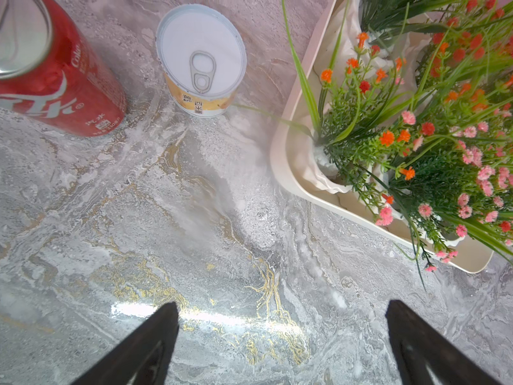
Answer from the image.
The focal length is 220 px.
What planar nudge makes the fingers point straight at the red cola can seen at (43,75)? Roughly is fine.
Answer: 129 mm left, 87 mm up
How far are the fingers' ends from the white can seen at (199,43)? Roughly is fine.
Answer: 207 mm
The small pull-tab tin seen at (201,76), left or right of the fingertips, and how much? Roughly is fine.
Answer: 72 mm left
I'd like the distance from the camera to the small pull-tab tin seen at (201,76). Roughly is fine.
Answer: 190 mm
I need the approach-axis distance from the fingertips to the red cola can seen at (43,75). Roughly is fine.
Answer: 67 mm
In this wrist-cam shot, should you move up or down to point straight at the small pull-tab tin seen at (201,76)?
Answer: Up
